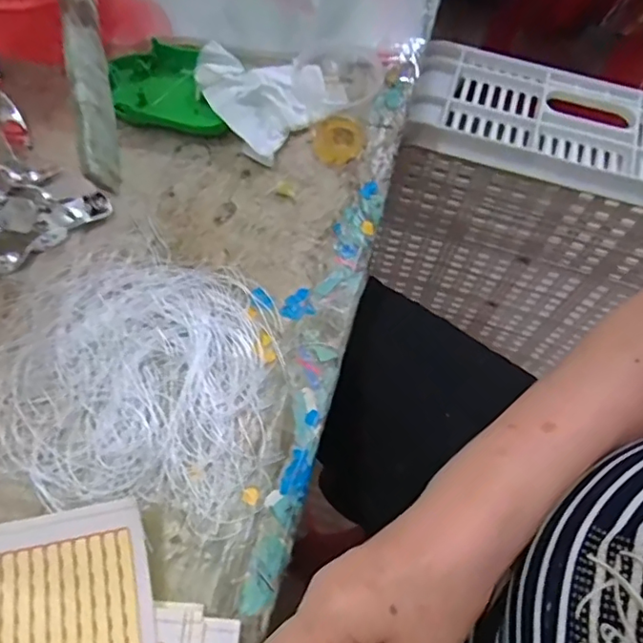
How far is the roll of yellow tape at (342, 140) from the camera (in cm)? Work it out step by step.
Opposite edges: (312, 140), (366, 140)
Real span ≈ 4.6 cm
Span in pixels = 366 - 312 = 54 px
Focal length ≈ 580 px
Depth = focal length · real span / span in pixels = 580 · 4.6 / 54 = 49.4 cm
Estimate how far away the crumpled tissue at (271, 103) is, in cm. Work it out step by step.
Opposite edges: (207, 43), (285, 140)
Real span ≈ 10.9 cm
Span in pixels = √((285 - 207)² + (140 - 43)²) = 124 px
Depth = focal length · real span / span in pixels = 580 · 10.9 / 124 = 51.0 cm
